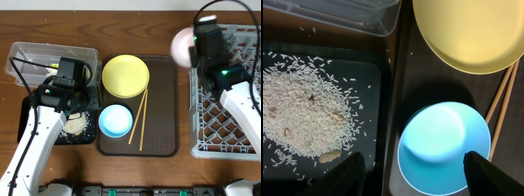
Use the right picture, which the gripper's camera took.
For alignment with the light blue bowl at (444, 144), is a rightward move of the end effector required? yes
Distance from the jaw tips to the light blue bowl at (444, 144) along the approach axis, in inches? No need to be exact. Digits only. 5
